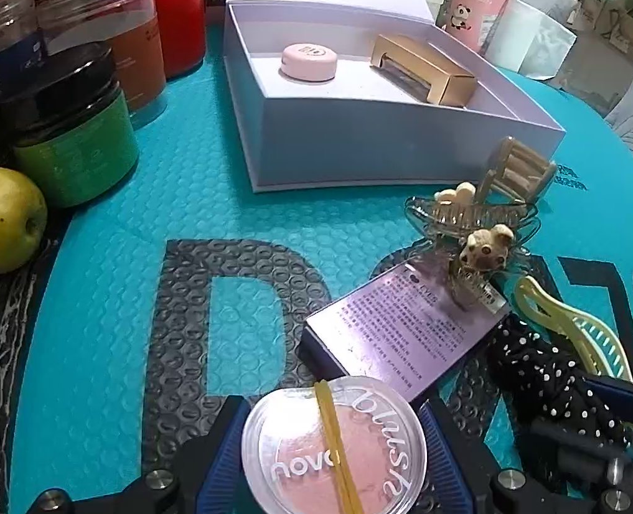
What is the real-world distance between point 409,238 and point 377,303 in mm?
65

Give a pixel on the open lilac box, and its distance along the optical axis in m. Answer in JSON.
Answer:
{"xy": [395, 128], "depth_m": 0.200}

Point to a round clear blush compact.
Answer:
[327, 458]

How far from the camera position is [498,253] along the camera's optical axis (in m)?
0.137

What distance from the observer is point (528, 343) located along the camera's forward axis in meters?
0.151

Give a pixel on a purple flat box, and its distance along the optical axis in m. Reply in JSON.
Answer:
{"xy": [404, 330], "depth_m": 0.147}

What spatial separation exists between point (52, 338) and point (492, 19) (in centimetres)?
62.7

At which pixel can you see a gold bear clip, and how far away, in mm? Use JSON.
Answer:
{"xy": [482, 252], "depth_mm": 140}

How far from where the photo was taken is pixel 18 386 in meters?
0.121

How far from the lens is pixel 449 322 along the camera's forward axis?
154mm

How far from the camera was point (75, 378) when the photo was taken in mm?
128

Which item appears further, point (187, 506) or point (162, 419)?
point (162, 419)

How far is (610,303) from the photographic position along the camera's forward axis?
20.4 centimetres

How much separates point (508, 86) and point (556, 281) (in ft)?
0.596

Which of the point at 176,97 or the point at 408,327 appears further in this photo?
the point at 176,97

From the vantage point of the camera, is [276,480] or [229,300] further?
[229,300]

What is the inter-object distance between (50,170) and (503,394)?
0.822ft

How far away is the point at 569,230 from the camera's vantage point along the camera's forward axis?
0.244m

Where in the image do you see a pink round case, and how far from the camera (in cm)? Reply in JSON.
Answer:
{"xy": [311, 61], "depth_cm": 29.5}

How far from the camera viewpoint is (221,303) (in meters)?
0.161

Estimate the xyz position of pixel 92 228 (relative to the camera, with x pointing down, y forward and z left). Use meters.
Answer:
(-0.018, 0.179, 0.119)

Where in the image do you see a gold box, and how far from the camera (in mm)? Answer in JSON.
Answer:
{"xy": [423, 70], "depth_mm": 308}

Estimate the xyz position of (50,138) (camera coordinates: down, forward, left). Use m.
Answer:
(-0.064, 0.151, 0.132)
